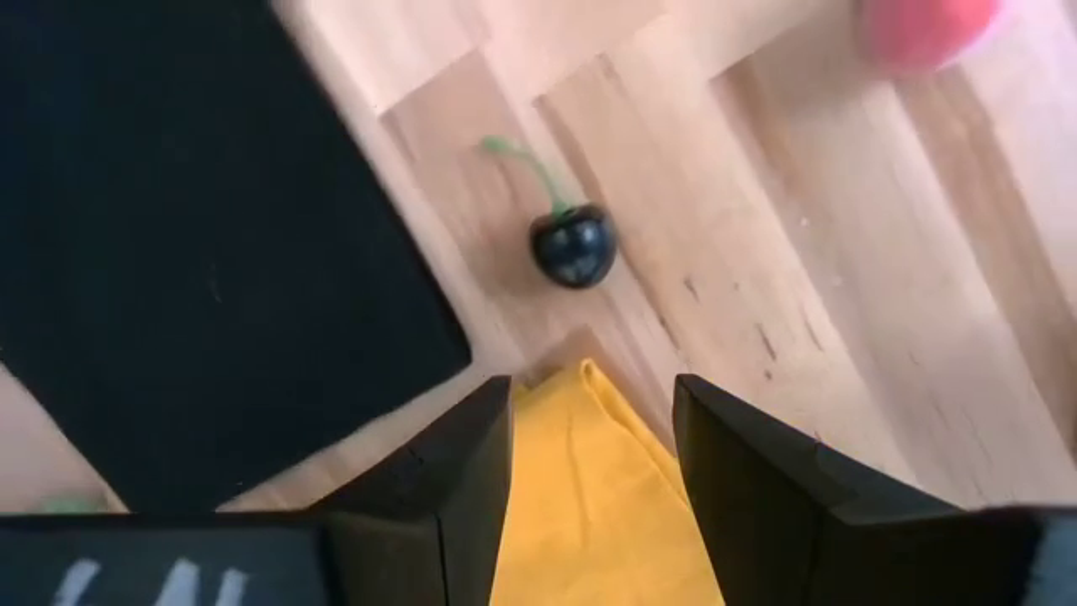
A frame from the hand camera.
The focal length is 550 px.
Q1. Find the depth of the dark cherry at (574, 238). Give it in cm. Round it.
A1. 15 cm

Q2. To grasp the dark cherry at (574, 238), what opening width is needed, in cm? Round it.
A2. 2 cm

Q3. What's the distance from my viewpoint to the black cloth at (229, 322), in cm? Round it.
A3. 17 cm

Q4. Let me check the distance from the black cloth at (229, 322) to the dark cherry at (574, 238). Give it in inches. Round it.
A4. 4 in

